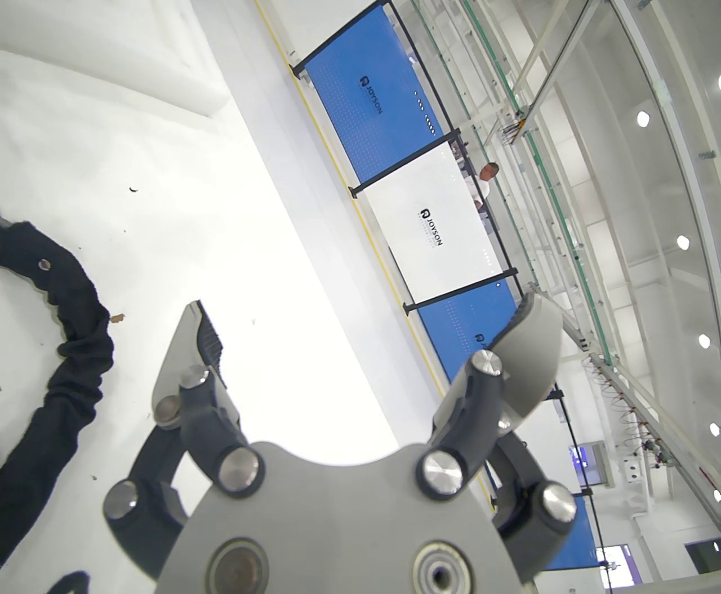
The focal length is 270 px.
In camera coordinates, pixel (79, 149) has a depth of 209mm.
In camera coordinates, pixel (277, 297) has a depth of 367mm.
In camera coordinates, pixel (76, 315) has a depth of 160mm.
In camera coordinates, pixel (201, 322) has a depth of 105mm.
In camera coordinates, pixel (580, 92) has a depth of 2565mm.
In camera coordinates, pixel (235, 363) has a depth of 277mm.
